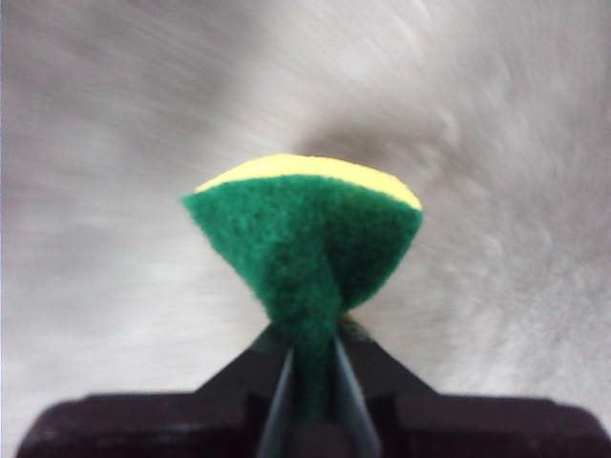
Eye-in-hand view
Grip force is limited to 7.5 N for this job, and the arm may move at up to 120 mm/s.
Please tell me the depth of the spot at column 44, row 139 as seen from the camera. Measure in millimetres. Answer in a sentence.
It's roughly 171 millimeters from the lens.
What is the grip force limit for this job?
7.5 N
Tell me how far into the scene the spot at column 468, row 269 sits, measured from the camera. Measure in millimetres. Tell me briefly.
Looks like 153 millimeters.
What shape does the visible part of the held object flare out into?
A fan or wedge shape
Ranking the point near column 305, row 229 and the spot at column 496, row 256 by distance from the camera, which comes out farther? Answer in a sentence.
I think the spot at column 496, row 256.
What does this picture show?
A dark gripper is holding a pinched green and yellow sponge above a blurry greyish surface.
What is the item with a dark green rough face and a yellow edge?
It is a scouring sponge.
